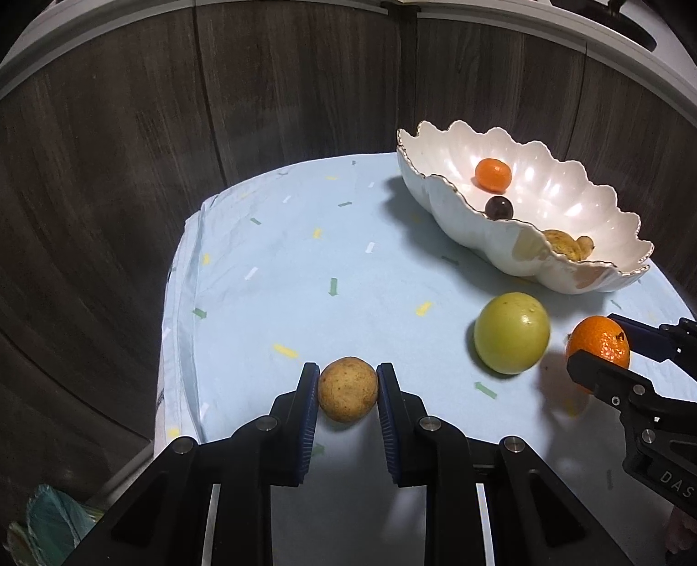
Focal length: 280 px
In this image, the depth of the small round fruit at pixel (346, 388) is roughly 0.098 meters.
In this image, the depth of the tablecloth at pixel (305, 263) is roughly 0.209 meters.
In this image, the depth of the surface at (346, 122) is roughly 0.470 meters.
In this image, the depth of the surface at (248, 450) is roughly 0.060 meters.
In this image, the depth of the surface at (116, 298) is roughly 0.283 meters.
In this image, the depth of the surface at (183, 354) is roughly 0.148 meters.
Along the camera's viewing axis, the surface at (348, 283) is 0.196 meters out.
The surface at (263, 459) appears at a camera distance of 0.061 meters.
